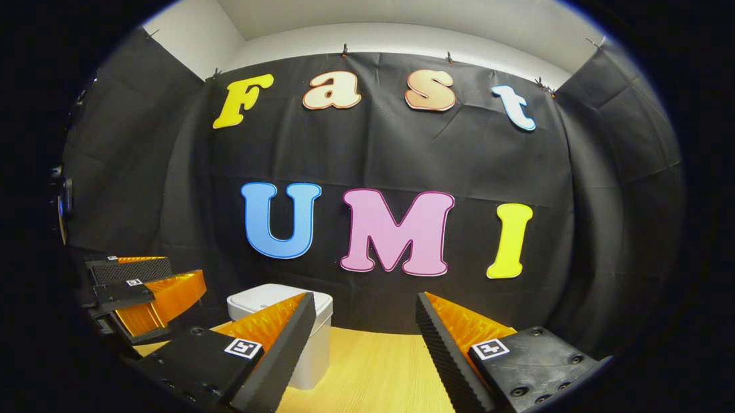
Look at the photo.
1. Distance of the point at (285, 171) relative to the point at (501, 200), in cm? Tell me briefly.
About 76.1 centimetres, straight-line.
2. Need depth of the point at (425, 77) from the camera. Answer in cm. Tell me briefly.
Around 72.2 centimetres.
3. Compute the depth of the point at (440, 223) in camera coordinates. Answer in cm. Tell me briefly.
63.4 centimetres.
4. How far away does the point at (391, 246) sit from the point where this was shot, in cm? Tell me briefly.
Roughly 65.5 centimetres.
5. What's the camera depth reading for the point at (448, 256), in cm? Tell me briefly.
About 63.3 centimetres from the camera.
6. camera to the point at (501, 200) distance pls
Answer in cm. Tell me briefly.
61.6 centimetres, roughly.
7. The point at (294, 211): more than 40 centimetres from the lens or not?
yes
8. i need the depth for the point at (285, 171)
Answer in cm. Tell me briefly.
Maybe 72.2 centimetres.
